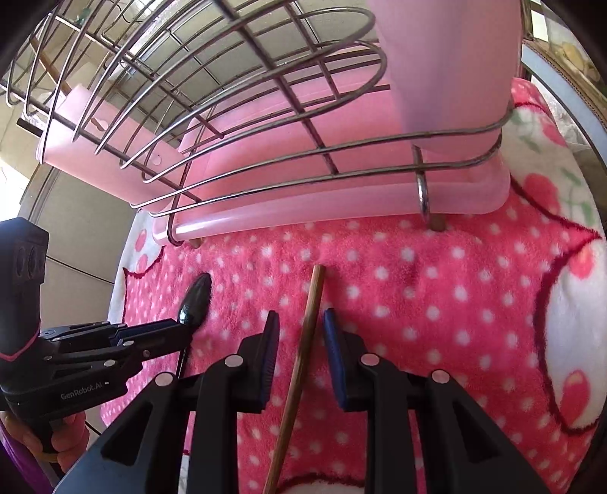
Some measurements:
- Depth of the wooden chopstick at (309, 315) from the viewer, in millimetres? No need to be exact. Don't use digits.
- one hundred twenty-three millimetres
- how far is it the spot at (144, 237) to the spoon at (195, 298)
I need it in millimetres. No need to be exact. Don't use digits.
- one hundred seventy-one millimetres
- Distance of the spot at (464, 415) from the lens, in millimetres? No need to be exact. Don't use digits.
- forty-eight millimetres
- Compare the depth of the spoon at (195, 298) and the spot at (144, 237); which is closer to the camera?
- the spoon at (195, 298)
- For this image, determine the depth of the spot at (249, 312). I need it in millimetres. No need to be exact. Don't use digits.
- one hundred forty-six millimetres
